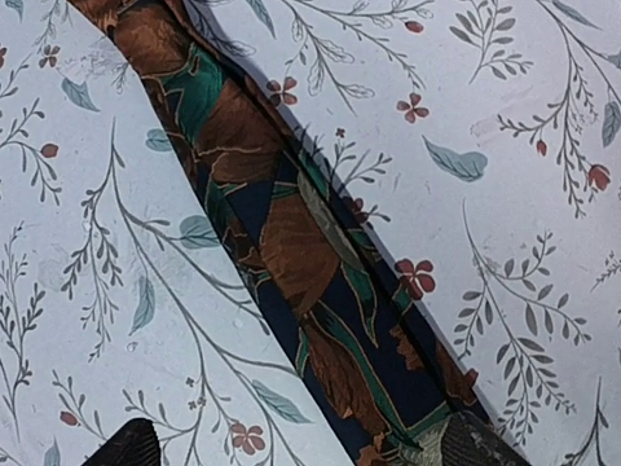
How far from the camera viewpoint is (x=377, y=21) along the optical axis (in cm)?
17.6

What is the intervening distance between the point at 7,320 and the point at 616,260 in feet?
0.955

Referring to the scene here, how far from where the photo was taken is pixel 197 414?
17.5cm

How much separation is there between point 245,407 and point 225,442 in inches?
0.77

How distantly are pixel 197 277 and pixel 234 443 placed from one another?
7.3 cm

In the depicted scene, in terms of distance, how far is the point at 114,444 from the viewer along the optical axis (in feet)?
0.252

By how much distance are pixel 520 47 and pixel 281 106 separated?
11.0 centimetres

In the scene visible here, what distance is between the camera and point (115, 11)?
17.4cm

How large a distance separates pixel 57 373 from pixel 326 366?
0.132m

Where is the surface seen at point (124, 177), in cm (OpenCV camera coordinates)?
(-8.3, -2.4, 18.4)

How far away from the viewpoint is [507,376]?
16.3cm

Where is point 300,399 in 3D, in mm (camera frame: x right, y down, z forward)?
(-4, 68, 171)

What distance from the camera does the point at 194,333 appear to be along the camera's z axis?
0.177m

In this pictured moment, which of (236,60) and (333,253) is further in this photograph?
(236,60)

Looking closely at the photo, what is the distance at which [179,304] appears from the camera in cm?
17.8

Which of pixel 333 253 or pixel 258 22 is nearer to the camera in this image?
pixel 333 253

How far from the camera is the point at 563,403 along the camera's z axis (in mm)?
159

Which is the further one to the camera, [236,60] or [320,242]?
[236,60]

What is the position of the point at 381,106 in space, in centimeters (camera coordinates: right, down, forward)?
(2.9, -5.1, 17.4)

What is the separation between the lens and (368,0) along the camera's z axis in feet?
0.581

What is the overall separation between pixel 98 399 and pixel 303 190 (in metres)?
0.135
